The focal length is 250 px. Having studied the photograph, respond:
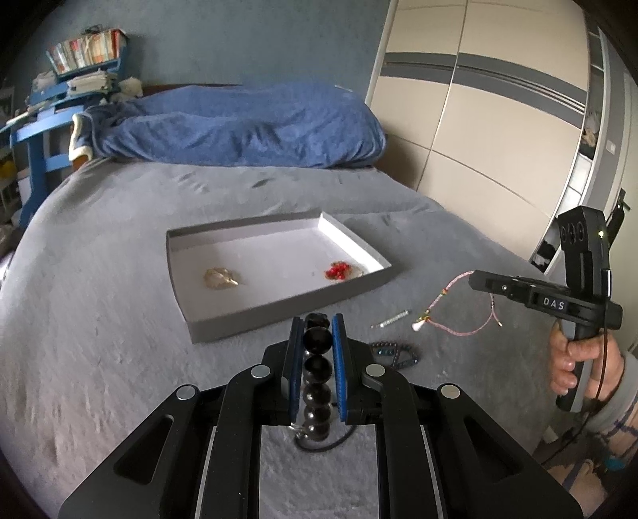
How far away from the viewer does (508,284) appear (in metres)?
0.184

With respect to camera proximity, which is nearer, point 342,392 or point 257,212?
point 342,392

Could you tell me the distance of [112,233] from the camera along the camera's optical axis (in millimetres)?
334

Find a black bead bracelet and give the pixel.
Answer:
[317, 379]

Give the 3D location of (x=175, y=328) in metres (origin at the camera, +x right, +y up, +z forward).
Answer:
(-0.158, -0.071, 0.231)

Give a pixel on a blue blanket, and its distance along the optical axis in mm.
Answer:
(239, 127), 822 mm

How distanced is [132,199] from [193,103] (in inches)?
27.56

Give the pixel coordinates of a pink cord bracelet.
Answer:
(459, 303)

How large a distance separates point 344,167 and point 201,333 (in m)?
0.988

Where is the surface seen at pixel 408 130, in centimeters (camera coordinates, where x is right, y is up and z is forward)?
(64.3, 96.0, 149.8)

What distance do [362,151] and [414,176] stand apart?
766mm

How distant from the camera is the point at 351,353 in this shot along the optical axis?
0.093 m

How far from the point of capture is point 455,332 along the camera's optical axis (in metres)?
0.311

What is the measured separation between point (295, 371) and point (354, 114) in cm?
114.2

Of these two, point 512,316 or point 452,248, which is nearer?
point 512,316

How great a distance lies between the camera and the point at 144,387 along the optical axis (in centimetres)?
16.6

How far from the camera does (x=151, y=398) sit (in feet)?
0.524

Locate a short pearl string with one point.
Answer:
[393,319]

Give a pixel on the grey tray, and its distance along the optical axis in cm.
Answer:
(279, 315), 26.8 cm

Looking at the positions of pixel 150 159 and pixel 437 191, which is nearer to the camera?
pixel 150 159

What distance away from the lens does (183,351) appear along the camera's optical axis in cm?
21.2

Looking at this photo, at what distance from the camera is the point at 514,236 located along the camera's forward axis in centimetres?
98.7

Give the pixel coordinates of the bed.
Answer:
[100, 339]
